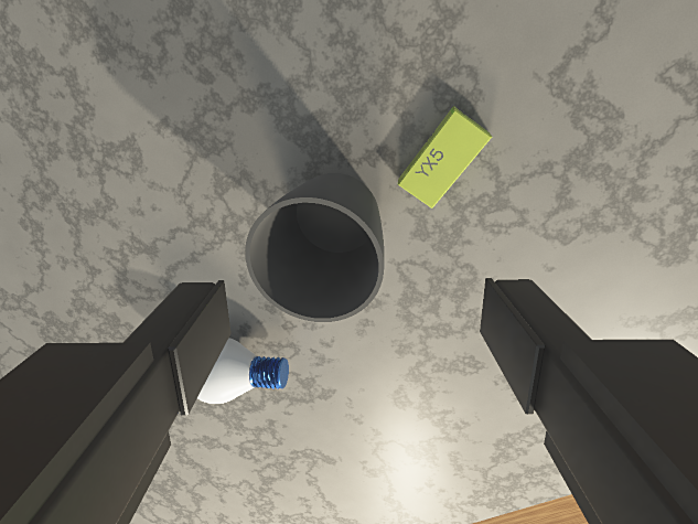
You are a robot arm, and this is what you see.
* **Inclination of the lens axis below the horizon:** 60 degrees
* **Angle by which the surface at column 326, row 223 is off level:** 0 degrees
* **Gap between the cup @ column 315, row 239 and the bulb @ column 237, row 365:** 9.1 centimetres
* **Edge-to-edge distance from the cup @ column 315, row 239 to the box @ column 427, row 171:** 1.8 centimetres
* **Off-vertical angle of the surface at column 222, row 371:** 40 degrees
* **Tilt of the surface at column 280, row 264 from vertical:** 7 degrees
